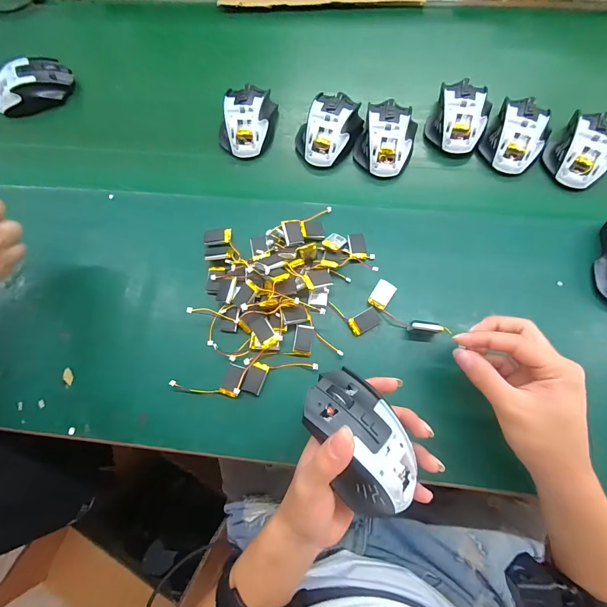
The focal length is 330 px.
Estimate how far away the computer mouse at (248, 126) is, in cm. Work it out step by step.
Opposite edges: (248, 84), (248, 159)
Real size ~ 10.4 cm
Apparent size = 159 - 84 = 75 px
Depth = focal length * real size / apparent size = 330 * 10.4 / 75 = 45.8 cm
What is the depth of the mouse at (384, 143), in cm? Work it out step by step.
Opposite edges: (398, 104), (373, 176)
Real size ~ 10.1 cm
Apparent size = sqrt((398 - 373)**2 + (176 - 104)**2) = 76 px
Depth = focal length * real size / apparent size = 330 * 10.1 / 76 = 43.9 cm
